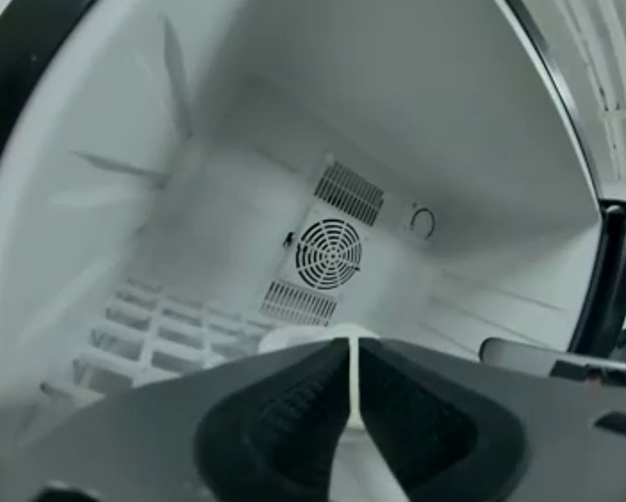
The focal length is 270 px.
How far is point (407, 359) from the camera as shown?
0.088m

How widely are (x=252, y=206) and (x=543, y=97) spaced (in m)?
0.254

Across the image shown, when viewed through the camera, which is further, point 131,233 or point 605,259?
point 605,259

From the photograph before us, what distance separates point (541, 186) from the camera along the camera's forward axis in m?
0.194

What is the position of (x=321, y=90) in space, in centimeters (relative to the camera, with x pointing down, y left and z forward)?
(-14.5, -0.5, 21.8)

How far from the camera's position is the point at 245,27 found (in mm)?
119

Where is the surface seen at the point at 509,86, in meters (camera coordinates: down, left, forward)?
(-0.098, -0.118, 0.117)

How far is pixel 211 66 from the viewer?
0.115 m

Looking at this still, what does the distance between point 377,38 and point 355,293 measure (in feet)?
0.898

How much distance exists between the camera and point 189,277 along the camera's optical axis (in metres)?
0.255

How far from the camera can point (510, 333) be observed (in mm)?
250

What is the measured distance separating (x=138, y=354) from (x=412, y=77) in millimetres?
236

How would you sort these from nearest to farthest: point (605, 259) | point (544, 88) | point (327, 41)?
point (544, 88) → point (327, 41) → point (605, 259)

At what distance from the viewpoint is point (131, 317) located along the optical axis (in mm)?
160

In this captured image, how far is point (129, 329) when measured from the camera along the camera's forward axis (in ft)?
0.479

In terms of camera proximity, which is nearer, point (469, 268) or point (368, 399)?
point (368, 399)

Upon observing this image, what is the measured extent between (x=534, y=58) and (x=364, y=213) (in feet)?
0.771

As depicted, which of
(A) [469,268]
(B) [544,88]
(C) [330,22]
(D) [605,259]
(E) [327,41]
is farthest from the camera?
(A) [469,268]

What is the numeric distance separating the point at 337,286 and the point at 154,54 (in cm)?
28.6

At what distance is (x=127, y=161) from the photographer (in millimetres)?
86

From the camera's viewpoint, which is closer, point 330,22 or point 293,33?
point 330,22

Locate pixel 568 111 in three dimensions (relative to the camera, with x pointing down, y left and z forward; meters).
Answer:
(-0.087, -0.167, 0.114)

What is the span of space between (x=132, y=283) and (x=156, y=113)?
0.553 ft
